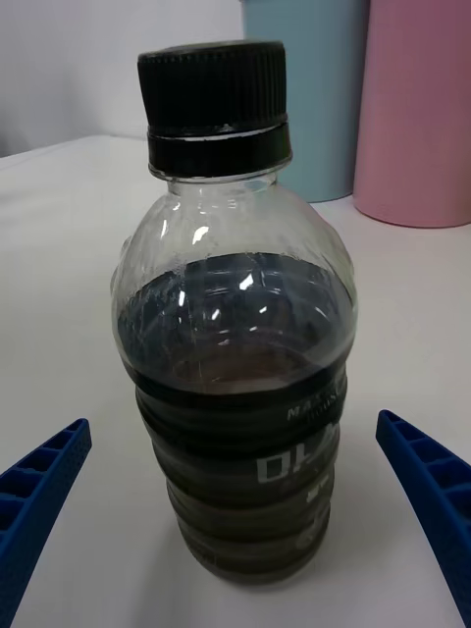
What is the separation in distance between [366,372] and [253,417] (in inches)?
7.23

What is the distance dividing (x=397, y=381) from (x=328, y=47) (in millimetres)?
367

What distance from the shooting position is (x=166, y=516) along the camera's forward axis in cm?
18.8

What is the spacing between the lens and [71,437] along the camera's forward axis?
12.9 centimetres

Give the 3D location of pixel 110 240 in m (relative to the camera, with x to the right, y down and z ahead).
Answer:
(-0.146, -0.092, 0.466)

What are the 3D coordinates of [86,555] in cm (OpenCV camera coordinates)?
(-6.7, 11.0, 17.6)

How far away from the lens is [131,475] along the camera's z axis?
0.21 metres

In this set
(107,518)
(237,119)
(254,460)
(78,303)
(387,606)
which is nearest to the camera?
(237,119)

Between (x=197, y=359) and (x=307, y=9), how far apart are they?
450mm

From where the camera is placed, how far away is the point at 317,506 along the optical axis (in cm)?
14.0

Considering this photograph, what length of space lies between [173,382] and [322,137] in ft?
1.49

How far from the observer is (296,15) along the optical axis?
394 mm

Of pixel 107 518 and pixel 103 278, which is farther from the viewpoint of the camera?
pixel 103 278

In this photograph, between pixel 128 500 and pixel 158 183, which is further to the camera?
pixel 158 183

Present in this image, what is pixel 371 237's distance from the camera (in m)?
0.42

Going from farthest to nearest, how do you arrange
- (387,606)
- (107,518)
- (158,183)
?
(158,183)
(107,518)
(387,606)

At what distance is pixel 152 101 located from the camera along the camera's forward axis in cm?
7.6

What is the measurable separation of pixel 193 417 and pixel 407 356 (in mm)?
214

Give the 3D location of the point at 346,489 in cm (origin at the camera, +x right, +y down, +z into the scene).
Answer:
(5.8, 8.6, 19.2)

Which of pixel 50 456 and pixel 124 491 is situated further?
pixel 124 491

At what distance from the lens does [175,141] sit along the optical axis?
77 mm

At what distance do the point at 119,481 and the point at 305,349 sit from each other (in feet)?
0.53

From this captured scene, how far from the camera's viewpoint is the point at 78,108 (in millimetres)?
1054
